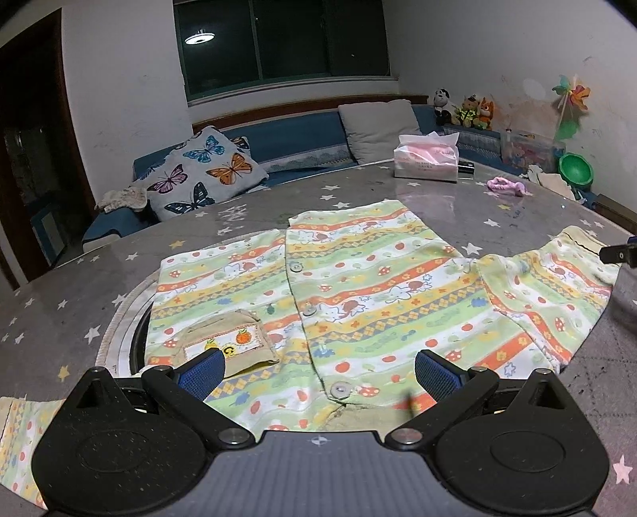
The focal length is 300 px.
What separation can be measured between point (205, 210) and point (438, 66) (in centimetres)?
260.8

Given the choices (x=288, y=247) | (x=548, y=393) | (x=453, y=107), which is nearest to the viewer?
(x=548, y=393)

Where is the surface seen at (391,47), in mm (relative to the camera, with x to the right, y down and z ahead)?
(738, -2434, 2326)

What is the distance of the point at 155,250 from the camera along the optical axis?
0.40m

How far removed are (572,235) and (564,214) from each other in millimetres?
113

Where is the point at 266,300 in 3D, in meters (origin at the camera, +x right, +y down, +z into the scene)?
(-0.051, 0.019, 0.273)

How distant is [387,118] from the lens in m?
1.82

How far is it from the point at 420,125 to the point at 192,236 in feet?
7.22

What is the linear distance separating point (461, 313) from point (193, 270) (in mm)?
290

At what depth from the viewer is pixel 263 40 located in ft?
6.44

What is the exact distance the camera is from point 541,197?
16.69 inches

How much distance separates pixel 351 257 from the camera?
1.032 ft

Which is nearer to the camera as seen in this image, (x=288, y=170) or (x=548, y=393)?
(x=548, y=393)

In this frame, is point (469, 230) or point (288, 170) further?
point (288, 170)

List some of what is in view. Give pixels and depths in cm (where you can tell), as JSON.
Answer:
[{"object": "patterned shirt", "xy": [339, 302], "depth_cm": 26.0}, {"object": "round star-printed table", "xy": [59, 286]}, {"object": "tissue pack", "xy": [427, 156], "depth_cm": 48.7}, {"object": "small dark box", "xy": [466, 167], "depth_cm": 53.6}, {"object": "grey cushion", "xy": [378, 127], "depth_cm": 181.2}, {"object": "butterfly cushion", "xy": [203, 171], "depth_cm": 136.2}]

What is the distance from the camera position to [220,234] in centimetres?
40.9

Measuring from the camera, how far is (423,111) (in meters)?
2.01

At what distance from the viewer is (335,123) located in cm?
181.7
